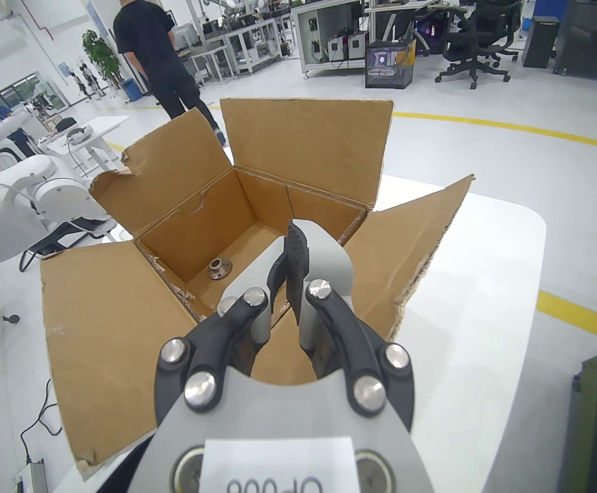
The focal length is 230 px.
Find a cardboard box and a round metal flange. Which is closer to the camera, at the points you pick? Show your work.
Cardboard box: at (305, 158), depth ≈ 31.6 cm
Round metal flange: at (218, 267), depth ≈ 46.9 cm
Comparison: 31.6 < 46.9
Closer to the camera: cardboard box
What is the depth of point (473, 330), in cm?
30.6
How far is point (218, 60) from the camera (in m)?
4.26
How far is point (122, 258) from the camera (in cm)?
31.6
